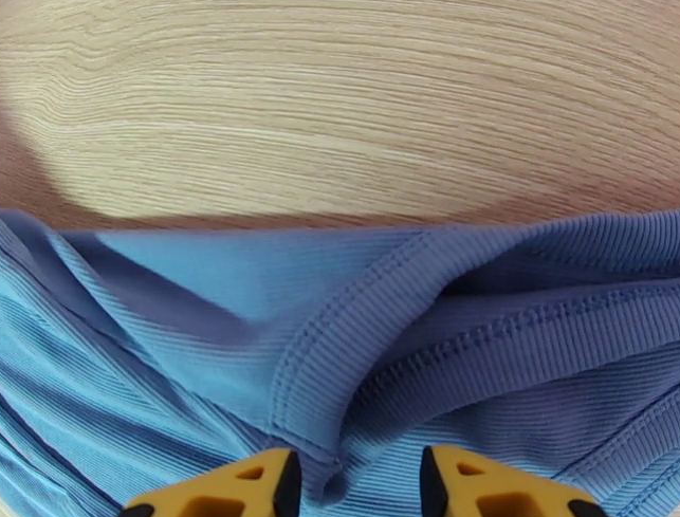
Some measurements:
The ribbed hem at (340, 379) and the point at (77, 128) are 15 centimeters apart.
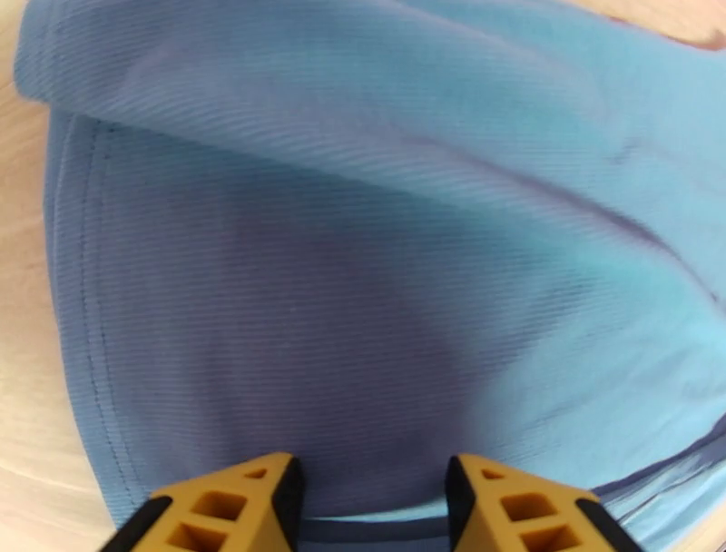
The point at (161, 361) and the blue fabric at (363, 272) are 6 centimeters apart.
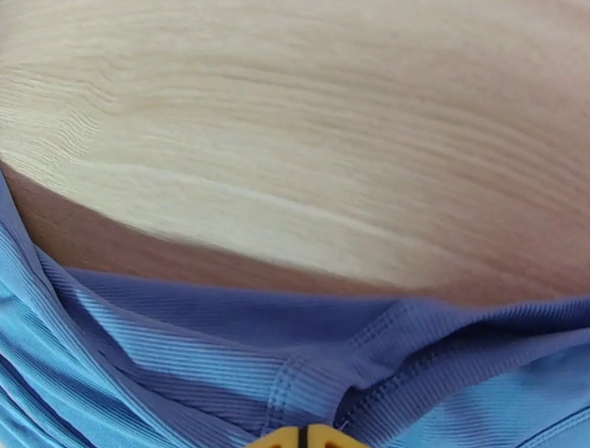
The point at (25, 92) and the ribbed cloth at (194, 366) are 21 centimeters apart.
